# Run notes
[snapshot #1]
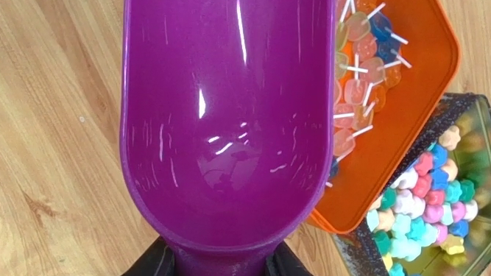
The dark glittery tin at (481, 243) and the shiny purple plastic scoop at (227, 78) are 473 millimetres apart.
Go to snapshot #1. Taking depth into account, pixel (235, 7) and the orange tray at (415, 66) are 339 millimetres apart.
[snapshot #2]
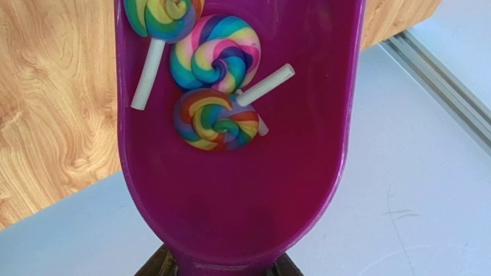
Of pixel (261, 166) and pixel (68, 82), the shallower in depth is pixel (261, 166).
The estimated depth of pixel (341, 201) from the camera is 614 millimetres.
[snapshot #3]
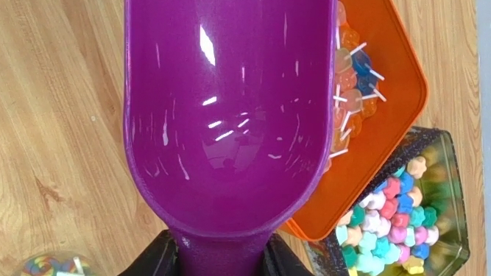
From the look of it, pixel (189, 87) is 114 millimetres from the camera.
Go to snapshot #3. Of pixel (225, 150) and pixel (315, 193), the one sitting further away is pixel (315, 193).
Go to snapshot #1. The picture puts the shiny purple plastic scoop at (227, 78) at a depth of 120 millimetres.
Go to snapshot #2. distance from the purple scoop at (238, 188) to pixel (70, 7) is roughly 238 millimetres
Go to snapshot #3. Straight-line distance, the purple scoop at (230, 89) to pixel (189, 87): 10 millimetres.
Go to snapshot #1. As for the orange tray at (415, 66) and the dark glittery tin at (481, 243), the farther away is the dark glittery tin.
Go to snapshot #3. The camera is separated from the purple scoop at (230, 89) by 115 millimetres.
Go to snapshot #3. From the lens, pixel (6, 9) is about 289 millimetres away.
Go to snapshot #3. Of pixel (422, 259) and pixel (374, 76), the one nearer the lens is pixel (374, 76).
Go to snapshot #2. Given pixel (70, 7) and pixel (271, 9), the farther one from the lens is pixel (70, 7).
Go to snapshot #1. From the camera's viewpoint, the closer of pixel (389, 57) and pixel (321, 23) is pixel (321, 23).
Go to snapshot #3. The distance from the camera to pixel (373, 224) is 490 millimetres.
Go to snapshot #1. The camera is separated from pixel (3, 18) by 258 millimetres.
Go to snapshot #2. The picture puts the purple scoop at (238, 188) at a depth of 120 millimetres.
